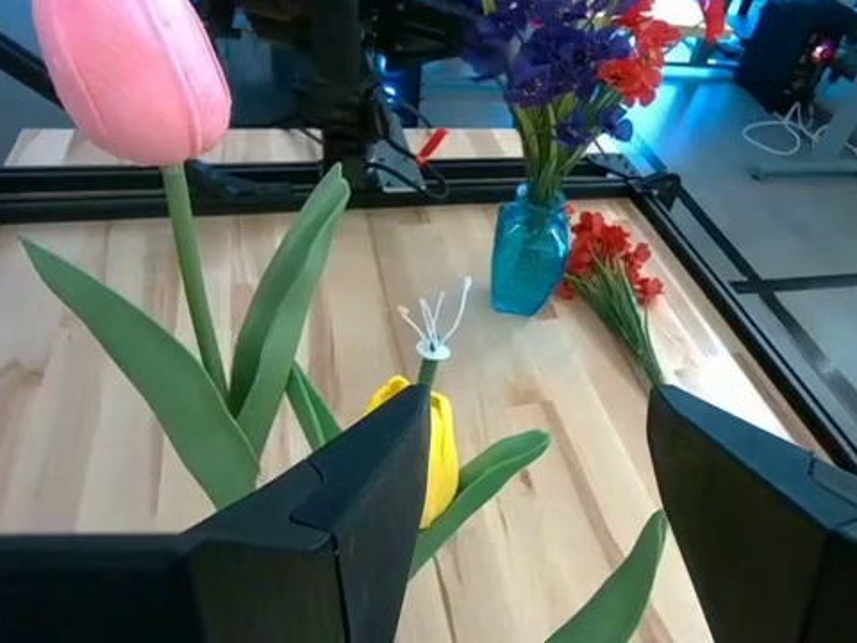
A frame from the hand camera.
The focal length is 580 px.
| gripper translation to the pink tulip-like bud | Left 3.0 inches, then up 2.5 inches, then forward 0.6 inches. |
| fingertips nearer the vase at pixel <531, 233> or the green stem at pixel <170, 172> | The green stem. |
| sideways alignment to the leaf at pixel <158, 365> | Left 3.5 inches. |
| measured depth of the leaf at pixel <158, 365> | 5.2 inches. |
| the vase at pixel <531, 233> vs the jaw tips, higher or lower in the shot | Higher. |
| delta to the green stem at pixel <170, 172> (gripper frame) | Left 3.3 inches, then up 1.6 inches, then forward 1.3 inches. |
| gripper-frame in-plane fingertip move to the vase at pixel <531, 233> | Right 0.7 inches, then down 2.3 inches. |
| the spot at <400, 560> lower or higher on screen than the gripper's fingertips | Lower. |
